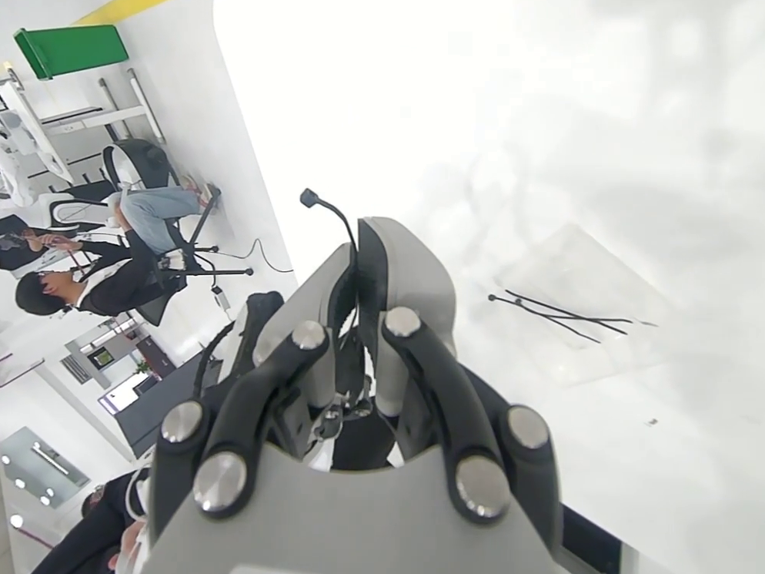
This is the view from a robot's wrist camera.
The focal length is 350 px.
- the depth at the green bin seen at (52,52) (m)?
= 1.89
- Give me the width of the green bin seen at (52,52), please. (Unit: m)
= 0.23
